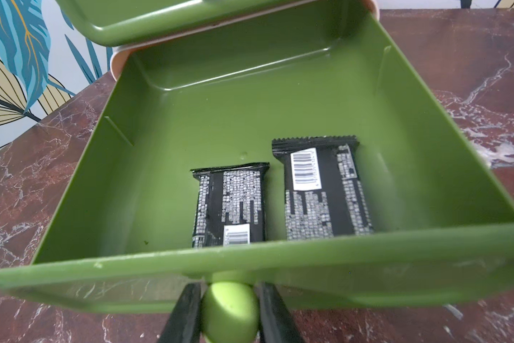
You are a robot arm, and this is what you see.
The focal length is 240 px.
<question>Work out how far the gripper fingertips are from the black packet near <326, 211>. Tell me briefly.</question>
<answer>The black packet near <326, 211> is located 0.063m from the end effector's fingertips.</answer>
